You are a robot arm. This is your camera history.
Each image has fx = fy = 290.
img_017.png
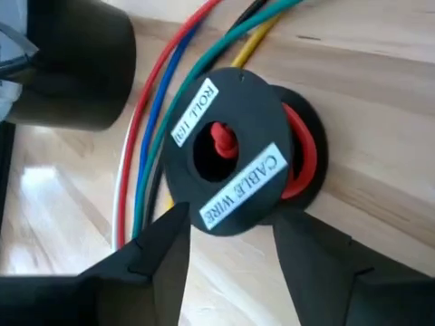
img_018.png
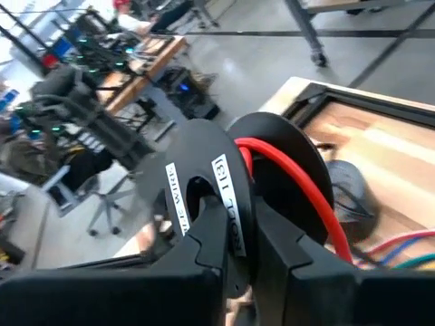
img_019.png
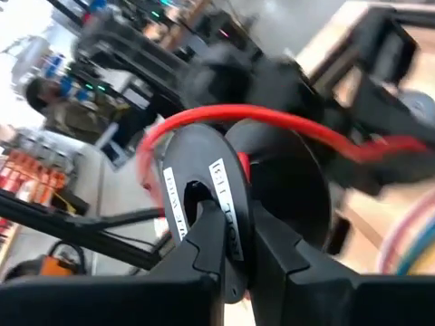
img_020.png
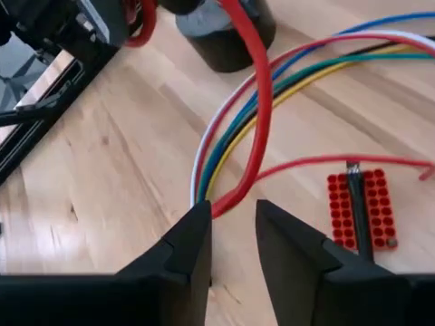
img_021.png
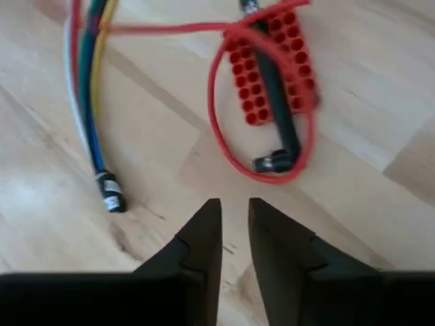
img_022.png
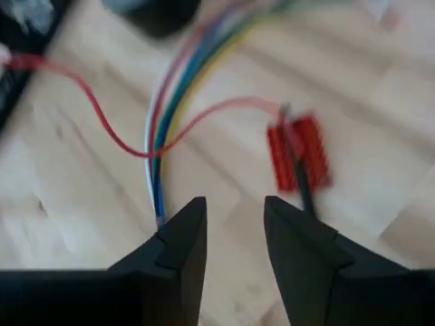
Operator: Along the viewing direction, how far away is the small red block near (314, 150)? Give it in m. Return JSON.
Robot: {"answer_m": 0.247}
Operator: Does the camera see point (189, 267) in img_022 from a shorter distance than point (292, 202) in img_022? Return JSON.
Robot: {"answer": true}
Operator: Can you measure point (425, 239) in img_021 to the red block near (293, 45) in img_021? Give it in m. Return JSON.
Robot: {"answer_m": 0.130}
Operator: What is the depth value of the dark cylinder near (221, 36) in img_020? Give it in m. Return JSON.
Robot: {"answer_m": 0.321}
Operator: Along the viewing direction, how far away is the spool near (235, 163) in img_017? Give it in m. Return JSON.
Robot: {"answer_m": 0.120}
